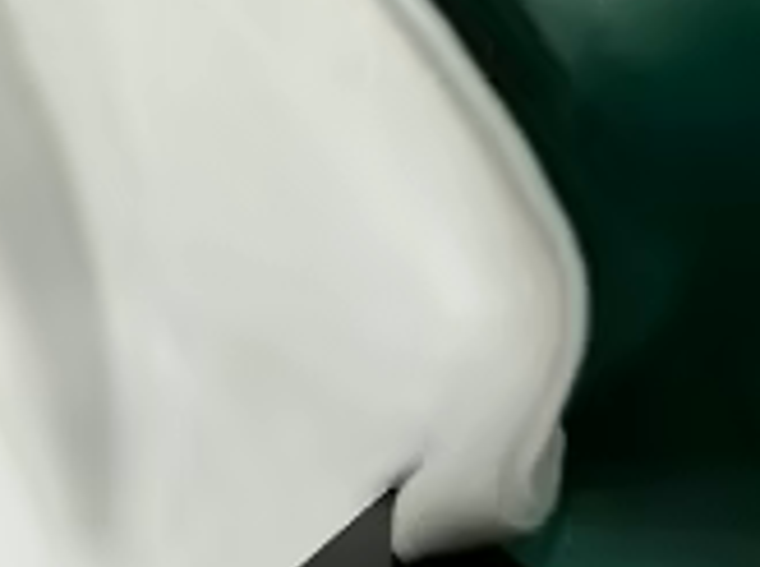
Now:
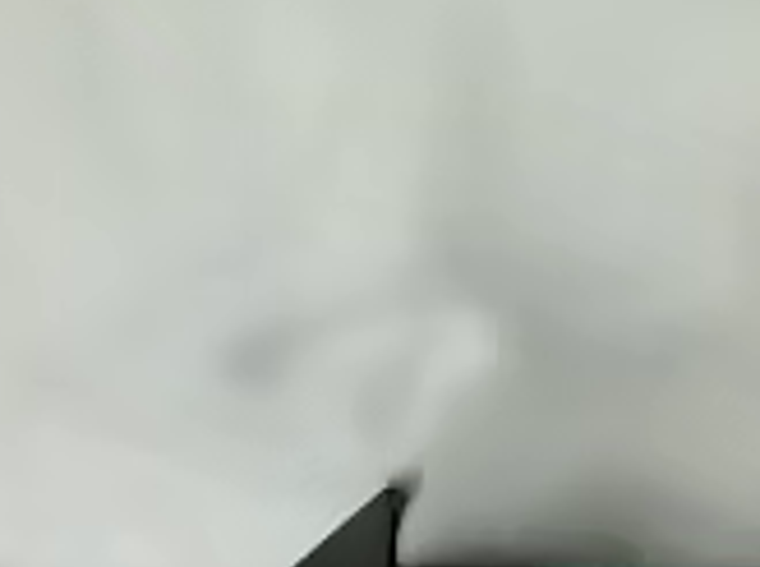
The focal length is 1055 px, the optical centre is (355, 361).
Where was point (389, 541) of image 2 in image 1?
on the gripper
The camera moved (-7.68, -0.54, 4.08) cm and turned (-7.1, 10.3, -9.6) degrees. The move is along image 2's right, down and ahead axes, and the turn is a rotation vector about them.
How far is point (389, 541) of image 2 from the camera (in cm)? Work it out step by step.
Match in image 1: it moves with the camera, so can't triangulate
Estimated depth ≈ 14.3 cm
